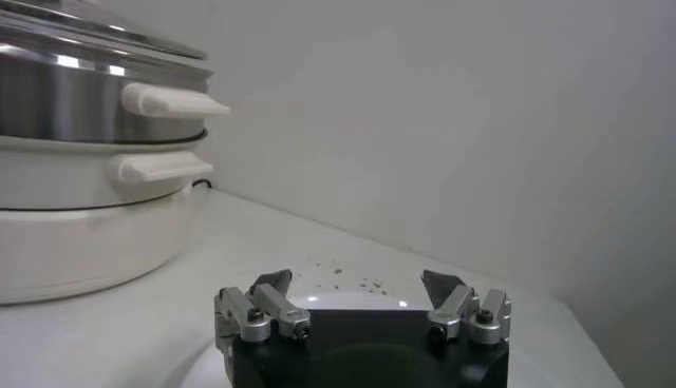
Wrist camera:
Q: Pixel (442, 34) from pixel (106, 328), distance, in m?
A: 0.550 metres.
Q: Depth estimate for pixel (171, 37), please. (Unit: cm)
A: 64.2 centimetres.
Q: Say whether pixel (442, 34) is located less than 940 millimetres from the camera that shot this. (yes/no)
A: Yes.
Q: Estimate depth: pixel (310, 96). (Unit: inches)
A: 23.5 inches.
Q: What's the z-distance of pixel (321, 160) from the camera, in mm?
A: 615 millimetres.
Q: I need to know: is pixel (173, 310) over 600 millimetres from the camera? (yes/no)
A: No.
